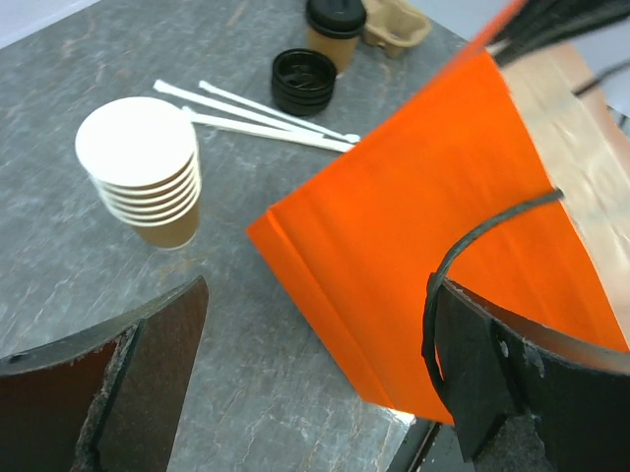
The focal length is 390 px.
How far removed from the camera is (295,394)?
392 mm

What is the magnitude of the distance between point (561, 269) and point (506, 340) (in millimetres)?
113

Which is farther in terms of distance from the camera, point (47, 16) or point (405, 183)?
point (47, 16)

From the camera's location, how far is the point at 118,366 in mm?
86

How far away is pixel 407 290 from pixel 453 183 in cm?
8.6

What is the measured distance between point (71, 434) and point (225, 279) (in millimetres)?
367

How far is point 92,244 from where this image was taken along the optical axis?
42.3 centimetres

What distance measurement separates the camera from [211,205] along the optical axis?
468 mm

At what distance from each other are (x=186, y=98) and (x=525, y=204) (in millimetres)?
486

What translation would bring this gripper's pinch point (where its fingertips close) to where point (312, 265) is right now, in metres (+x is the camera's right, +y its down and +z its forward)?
(-0.005, 0.004, 0.167)

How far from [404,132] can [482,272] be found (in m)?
0.09

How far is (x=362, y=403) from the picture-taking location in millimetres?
398

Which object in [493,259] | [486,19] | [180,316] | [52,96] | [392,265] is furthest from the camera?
[486,19]

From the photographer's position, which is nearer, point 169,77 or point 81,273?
point 81,273

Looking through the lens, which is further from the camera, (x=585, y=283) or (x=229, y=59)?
(x=229, y=59)

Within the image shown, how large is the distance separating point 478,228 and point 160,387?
0.465 feet

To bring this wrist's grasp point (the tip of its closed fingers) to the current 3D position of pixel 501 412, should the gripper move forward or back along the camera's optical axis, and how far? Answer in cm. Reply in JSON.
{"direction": "back", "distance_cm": 5.9}

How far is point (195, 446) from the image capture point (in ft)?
1.17

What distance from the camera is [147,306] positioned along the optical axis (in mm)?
110

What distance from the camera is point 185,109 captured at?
0.52 m

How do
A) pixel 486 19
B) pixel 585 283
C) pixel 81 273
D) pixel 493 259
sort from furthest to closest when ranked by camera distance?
pixel 486 19, pixel 81 273, pixel 493 259, pixel 585 283

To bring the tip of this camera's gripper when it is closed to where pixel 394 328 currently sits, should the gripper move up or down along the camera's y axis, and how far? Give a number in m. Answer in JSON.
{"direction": "down", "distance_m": 0.049}

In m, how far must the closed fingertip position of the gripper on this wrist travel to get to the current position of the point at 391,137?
0.10

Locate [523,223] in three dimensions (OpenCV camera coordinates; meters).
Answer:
(0.095, -0.006, 0.180)

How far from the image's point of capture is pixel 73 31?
55.2 centimetres

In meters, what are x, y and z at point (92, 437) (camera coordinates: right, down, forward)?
(-0.046, 0.040, 0.076)

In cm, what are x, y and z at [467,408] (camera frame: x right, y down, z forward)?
(4.3, 5.0, 11.2)
